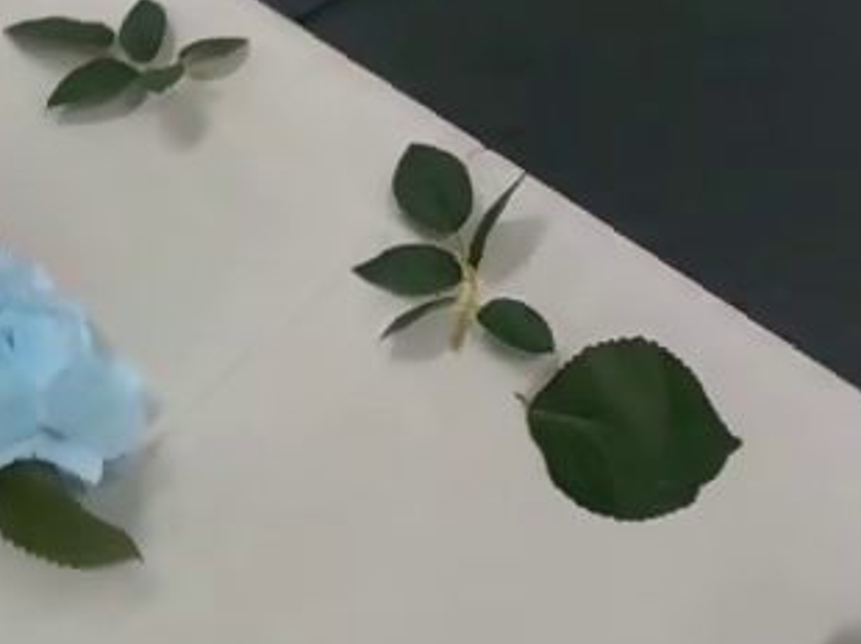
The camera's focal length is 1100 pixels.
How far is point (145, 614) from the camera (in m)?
0.501
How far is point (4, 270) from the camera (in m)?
0.507
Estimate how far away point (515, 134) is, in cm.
163.9
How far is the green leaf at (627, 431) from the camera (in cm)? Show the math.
Real size ~ 9.2 cm
Edge pixels: (563, 367), (694, 498)
Apparent size = sqrt((694 - 563)**2 + (498 - 367)**2) = 185 px
Distance = focal length * real size / apparent size = 1100 * 9.2 / 185 = 54.7 cm
